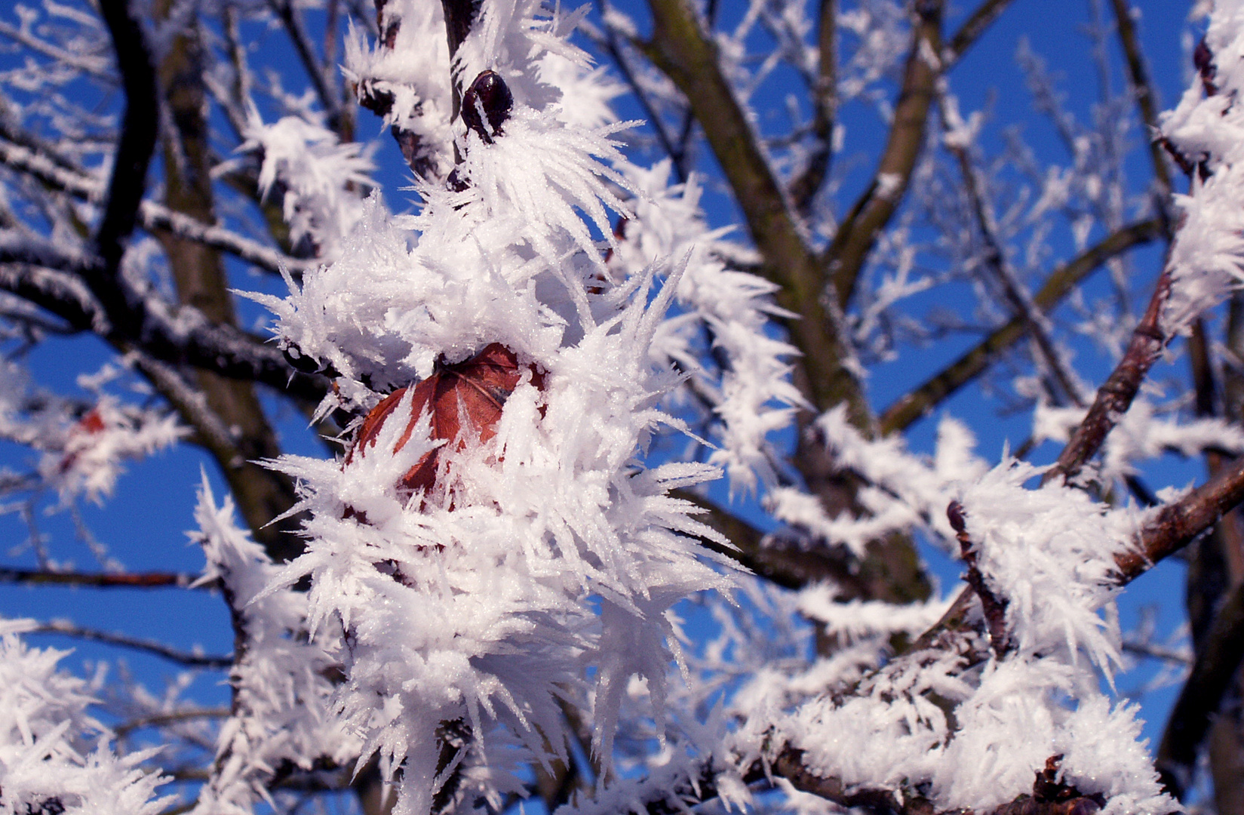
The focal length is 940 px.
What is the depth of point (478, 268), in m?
0.18
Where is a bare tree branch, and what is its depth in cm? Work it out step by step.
Position in the image: (1012, 329)
Opposite edges: (882, 431), (1159, 219)
Apparent size = sqrt((1159 - 882)^2 + (431 - 219)^2) = 349 px
Real size: about 31.9 cm
Depth = focal length * real size / apparent size = 940 * 31.9 / 349 = 85.9 cm
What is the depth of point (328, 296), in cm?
18.3
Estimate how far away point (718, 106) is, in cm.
71.5
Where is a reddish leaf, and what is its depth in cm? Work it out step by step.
Position in the image: (448, 407)
Opposite edges: (346, 464), (530, 364)
Apparent size = sqrt((530 - 346)^2 + (464 - 364)^2) = 209 px
Real size: about 3.9 cm
Depth = focal length * real size / apparent size = 940 * 3.9 / 209 = 17.5 cm
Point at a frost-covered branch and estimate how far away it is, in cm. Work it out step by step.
Position in the image: (1117, 385)
Opposite edges: (1065, 481), (1169, 269)
Apparent size = sqrt((1169 - 1065)^2 + (481 - 269)^2) = 236 px
Real size: about 6.9 cm
Depth = focal length * real size / apparent size = 940 * 6.9 / 236 = 27.5 cm
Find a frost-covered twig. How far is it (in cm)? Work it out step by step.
Position in the image: (1000, 260)
Opposite edges: (941, 93), (1073, 402)
Apparent size = sqrt((1073 - 941)^2 + (402 - 93)^2) = 336 px
Real size: about 23.1 cm
Depth = focal length * real size / apparent size = 940 * 23.1 / 336 = 64.6 cm
